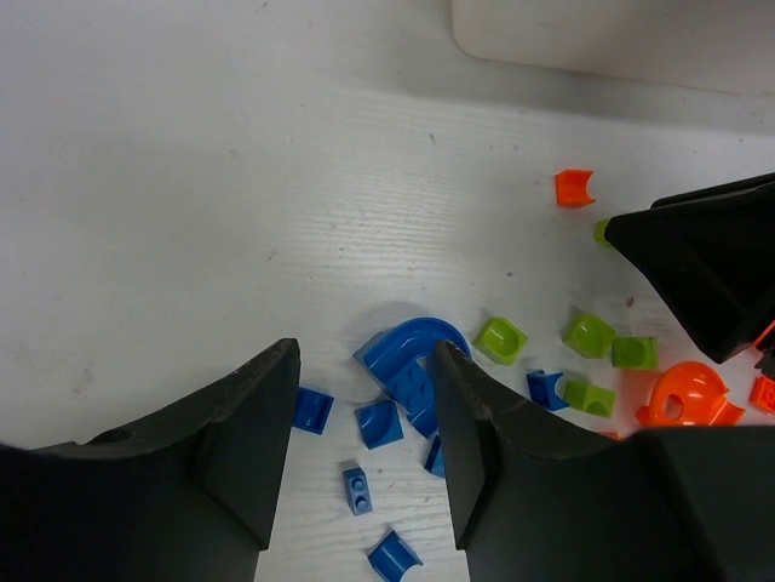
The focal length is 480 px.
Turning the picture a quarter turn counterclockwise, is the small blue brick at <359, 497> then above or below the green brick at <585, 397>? Below
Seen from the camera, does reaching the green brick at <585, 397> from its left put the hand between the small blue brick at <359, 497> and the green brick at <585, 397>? Yes
